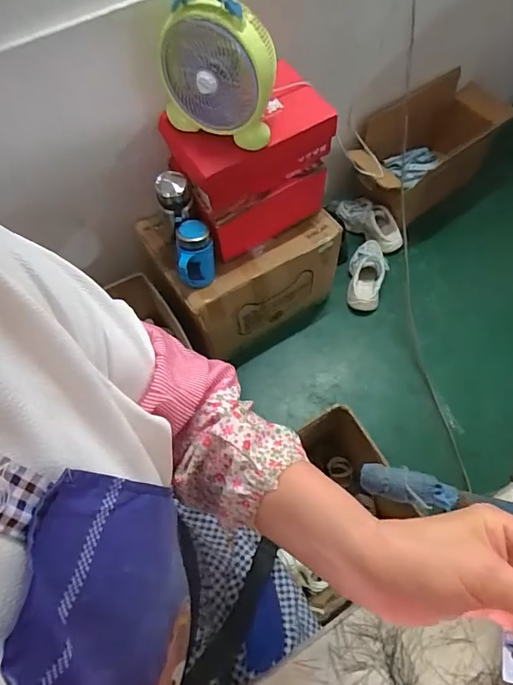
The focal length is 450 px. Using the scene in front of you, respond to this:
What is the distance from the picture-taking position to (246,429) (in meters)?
0.344

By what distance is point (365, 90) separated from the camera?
1.660 m

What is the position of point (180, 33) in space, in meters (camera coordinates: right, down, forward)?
(-0.133, -0.540, 0.784)

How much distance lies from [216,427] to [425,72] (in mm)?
1621

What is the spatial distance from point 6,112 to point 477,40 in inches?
53.57

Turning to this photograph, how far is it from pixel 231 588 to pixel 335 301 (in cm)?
104.6

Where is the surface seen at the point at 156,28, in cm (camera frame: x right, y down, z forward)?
(-17.5, -55.0, 78.5)

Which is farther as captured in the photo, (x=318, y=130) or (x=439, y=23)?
(x=439, y=23)

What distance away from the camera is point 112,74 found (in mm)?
944

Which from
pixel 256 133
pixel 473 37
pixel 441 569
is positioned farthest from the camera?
pixel 473 37

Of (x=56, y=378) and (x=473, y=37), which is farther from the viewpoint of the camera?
(x=473, y=37)

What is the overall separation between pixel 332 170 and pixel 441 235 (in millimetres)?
398

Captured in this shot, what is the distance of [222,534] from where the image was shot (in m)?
0.512

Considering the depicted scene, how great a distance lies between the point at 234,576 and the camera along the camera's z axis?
0.474 metres

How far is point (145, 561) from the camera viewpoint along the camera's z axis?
0.877 ft

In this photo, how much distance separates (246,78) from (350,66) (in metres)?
0.878

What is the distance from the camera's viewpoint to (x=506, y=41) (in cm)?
139.9

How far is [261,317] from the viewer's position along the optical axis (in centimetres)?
119.6

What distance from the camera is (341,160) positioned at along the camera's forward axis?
1308mm

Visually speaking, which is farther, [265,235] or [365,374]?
[365,374]

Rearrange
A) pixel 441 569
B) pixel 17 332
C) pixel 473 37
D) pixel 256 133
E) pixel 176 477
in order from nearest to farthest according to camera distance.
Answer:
pixel 17 332 < pixel 441 569 < pixel 176 477 < pixel 256 133 < pixel 473 37

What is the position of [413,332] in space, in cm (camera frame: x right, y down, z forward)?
(45.1, -3.0, 128.7)

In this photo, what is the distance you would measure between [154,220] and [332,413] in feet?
2.184
